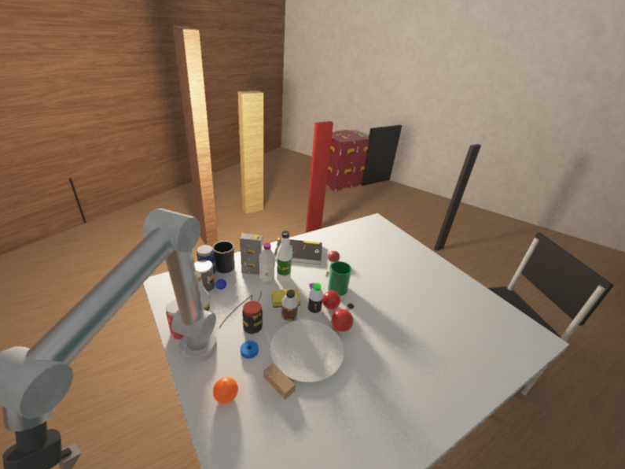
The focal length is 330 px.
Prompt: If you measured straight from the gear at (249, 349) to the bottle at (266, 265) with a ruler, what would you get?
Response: 0.35 m

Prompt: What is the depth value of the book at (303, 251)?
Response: 1.55 m

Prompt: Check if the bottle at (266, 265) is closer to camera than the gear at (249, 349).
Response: Nope

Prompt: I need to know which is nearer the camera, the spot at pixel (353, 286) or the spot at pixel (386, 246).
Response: The spot at pixel (353, 286)

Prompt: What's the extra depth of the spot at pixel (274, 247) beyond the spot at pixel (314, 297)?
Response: 0.39 m

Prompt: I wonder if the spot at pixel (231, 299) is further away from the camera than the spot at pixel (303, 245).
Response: Nope

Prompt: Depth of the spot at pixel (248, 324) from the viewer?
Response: 1.12 m

